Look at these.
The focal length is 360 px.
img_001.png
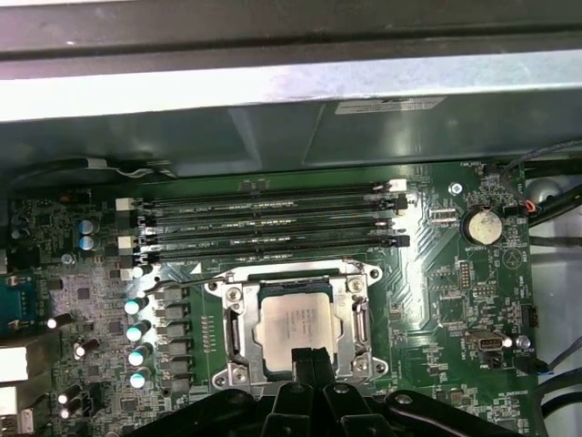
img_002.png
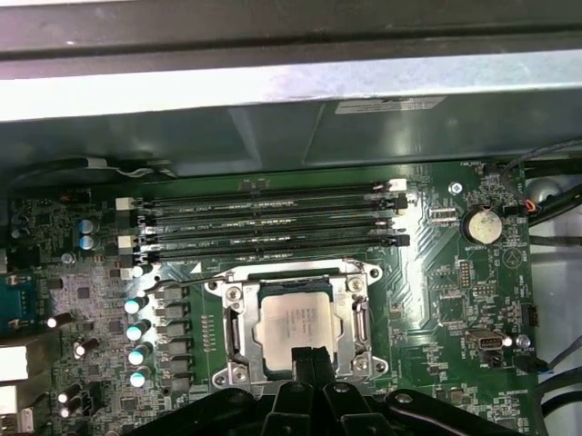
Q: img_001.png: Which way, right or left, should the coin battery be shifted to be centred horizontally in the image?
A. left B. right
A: A
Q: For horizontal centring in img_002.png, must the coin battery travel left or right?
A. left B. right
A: A
